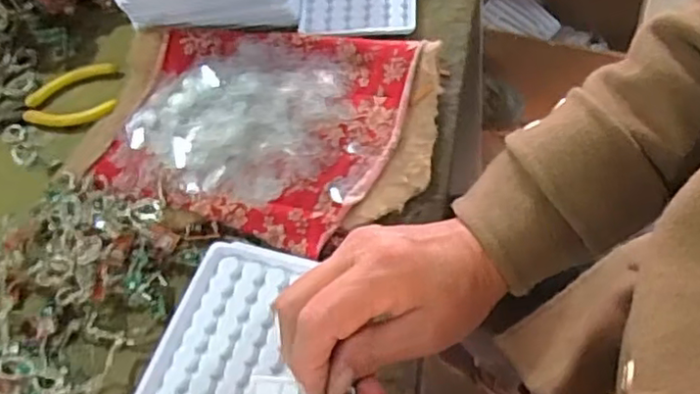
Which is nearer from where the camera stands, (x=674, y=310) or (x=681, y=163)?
(x=674, y=310)

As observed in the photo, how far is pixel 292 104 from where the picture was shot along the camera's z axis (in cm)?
46.7

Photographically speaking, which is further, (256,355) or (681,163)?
(256,355)

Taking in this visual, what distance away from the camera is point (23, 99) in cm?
53.0

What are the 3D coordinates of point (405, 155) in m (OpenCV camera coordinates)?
(0.041, -0.030, 0.439)

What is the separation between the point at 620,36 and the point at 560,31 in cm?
13.5

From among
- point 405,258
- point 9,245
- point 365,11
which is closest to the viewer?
point 405,258

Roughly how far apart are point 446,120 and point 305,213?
0.400 feet

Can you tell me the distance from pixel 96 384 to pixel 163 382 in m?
0.047

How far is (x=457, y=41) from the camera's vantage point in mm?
493

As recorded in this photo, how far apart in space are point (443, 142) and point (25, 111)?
12.59 inches

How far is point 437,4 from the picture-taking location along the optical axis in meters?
0.519

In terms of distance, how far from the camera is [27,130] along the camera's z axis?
0.518 meters

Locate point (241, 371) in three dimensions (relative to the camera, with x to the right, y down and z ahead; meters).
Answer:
(-0.058, 0.096, 0.383)

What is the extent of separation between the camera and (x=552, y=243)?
1.067 ft

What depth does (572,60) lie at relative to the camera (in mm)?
967

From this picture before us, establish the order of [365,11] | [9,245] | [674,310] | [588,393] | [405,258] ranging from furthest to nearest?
[365,11], [9,245], [588,393], [405,258], [674,310]

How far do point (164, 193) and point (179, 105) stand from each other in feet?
0.224

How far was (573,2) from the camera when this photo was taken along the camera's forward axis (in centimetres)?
121.0

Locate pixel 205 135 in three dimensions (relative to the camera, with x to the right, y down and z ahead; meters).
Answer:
(-0.096, -0.044, 0.458)

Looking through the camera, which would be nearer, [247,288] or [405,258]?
[405,258]

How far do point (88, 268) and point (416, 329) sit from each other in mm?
229

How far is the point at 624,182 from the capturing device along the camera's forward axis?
0.318 metres
